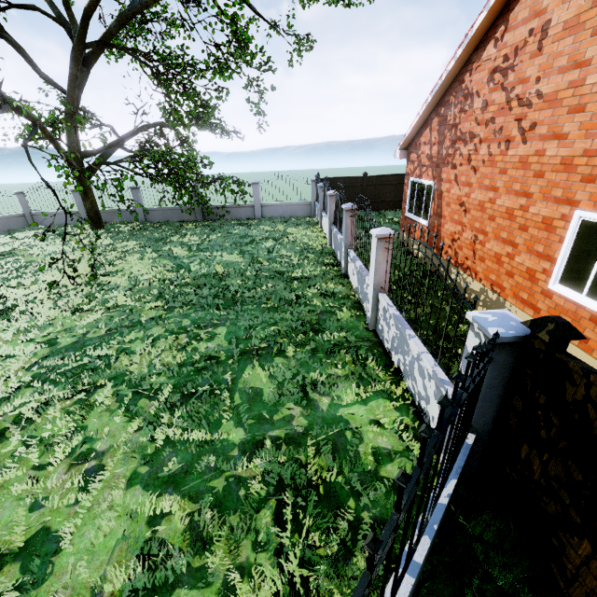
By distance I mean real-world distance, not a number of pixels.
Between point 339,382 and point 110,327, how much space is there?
20.1 feet

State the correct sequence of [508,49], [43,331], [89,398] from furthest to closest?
[43,331] > [508,49] > [89,398]

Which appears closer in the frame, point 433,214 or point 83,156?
point 433,214

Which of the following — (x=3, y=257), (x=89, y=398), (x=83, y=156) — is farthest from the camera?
(x=83, y=156)

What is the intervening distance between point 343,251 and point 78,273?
383 inches

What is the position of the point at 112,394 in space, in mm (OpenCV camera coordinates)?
(-3490, 1793, 5598)

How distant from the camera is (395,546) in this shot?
3.19m

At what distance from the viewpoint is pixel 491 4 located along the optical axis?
613 centimetres

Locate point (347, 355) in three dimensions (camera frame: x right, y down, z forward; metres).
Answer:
(1.02, 1.20, 6.22)

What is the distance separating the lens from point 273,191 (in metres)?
35.0

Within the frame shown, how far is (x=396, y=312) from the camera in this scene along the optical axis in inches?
230

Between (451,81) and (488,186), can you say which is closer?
(488,186)

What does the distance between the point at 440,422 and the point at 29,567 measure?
4763 millimetres

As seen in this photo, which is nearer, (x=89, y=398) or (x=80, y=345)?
(x=89, y=398)

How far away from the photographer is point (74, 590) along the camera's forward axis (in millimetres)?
3135

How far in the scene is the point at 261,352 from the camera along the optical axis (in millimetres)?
6555

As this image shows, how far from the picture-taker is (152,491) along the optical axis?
4004mm

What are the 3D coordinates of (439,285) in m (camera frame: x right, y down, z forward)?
(4.32, -0.38, 9.12)

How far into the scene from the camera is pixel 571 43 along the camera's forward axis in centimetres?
483

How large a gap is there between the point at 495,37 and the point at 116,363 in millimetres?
10686

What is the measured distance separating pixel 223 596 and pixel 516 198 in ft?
26.2

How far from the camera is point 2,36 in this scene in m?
13.4

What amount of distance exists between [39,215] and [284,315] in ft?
69.8
